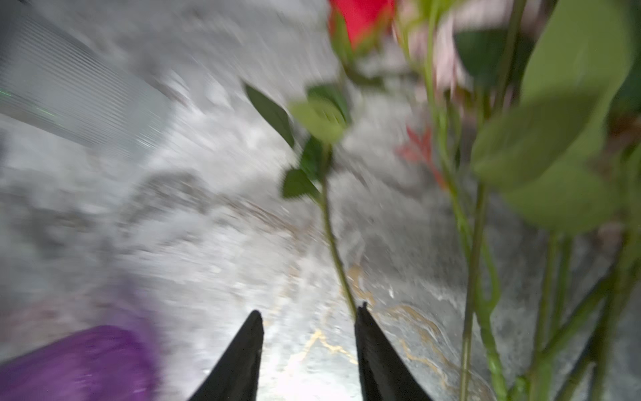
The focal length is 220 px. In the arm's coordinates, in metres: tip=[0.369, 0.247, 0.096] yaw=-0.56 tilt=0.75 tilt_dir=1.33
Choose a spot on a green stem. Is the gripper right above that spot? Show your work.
Green stem: at (350, 301)
Spot straight below the gripper: (338, 291)
Gap right in the image ≈ 0.009 m
Gap up in the image ≈ -0.007 m
Image right, in the arm's axes = (cos(yaw), sin(yaw)) = (cos(-0.56), sin(-0.56)) = (0.847, -0.531)
Image up, in the arm's axes = (-sin(yaw), cos(yaw)) = (0.531, 0.847)
Move = gap right × image right + gap up × image up = 0.009 × (0.847, -0.531) + (-0.007) × (0.531, 0.847) = (0.004, -0.011) m
Goal = tip + move = (0.369, 0.247) + (0.004, -0.011) = (0.373, 0.236) m
Distance to move = √(0.004² + (-0.011)²) = 0.012 m
Lined up (within 0.02 m)? 0.012 < 0.02, so yes
